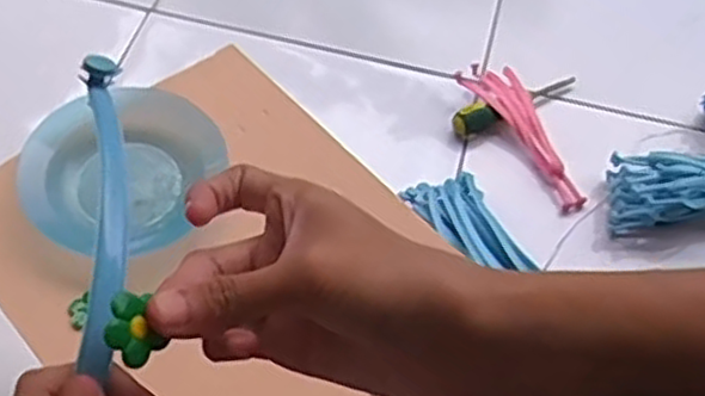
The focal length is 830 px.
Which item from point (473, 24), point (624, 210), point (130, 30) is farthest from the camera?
point (473, 24)

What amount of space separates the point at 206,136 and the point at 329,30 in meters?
1.10

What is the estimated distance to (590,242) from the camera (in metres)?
0.84

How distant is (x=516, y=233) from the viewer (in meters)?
0.83

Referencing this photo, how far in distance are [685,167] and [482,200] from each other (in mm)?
194

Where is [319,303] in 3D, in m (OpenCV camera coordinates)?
(-0.010, 0.033, 0.259)

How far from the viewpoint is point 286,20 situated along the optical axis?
160.2 centimetres

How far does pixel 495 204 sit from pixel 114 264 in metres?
0.61

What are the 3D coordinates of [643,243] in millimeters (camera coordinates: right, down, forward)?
(284, 45, 825)

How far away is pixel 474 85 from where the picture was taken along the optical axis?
0.89 metres

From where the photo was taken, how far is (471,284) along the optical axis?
26.3cm

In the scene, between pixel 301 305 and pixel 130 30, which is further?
pixel 130 30

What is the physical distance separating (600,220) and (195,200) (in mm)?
612

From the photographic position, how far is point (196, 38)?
954 millimetres

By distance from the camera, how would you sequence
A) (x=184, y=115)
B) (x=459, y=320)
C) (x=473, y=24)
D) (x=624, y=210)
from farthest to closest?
(x=473, y=24), (x=624, y=210), (x=184, y=115), (x=459, y=320)

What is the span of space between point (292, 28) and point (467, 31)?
1.143 feet

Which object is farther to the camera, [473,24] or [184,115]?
[473,24]

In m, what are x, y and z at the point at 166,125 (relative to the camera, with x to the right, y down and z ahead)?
(-0.124, -0.048, 0.548)

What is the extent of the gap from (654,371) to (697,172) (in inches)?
22.57

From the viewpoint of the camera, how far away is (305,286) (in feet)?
0.84

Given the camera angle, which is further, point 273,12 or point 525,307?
point 273,12

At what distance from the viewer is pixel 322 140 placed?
1.851 ft

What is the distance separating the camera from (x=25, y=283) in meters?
0.49
